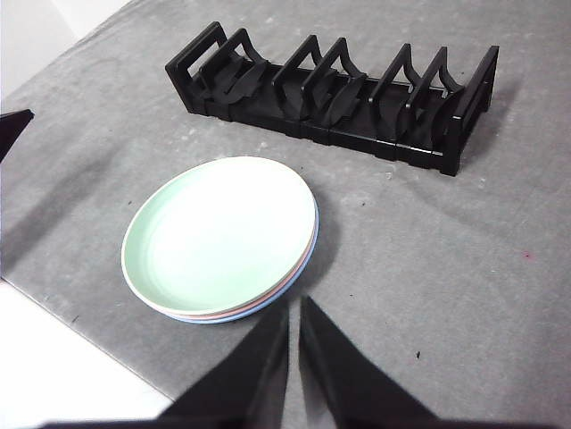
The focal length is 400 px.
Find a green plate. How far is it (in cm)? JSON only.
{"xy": [219, 236], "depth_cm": 44.3}
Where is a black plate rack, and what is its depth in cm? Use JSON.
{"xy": [437, 127], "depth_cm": 44.6}
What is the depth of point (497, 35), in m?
0.552
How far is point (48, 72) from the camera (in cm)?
81.6
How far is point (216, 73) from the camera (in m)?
0.573
